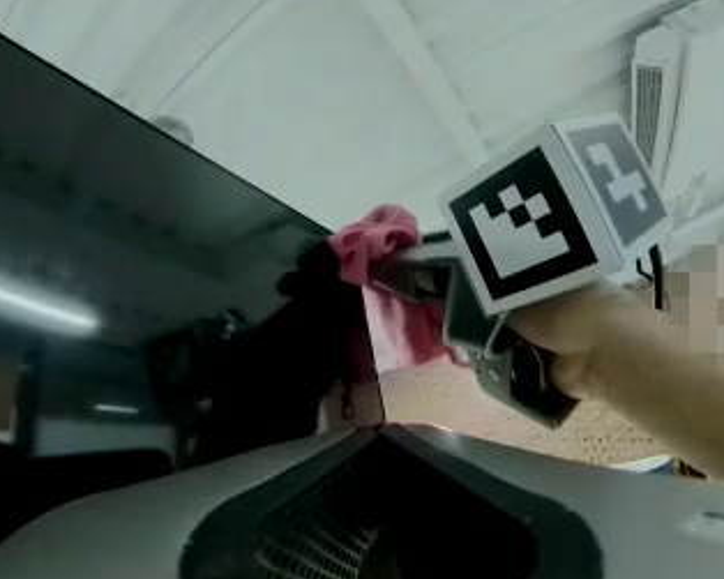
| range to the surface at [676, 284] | 3.23m |
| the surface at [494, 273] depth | 0.15m |
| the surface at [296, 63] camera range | 1.22m |
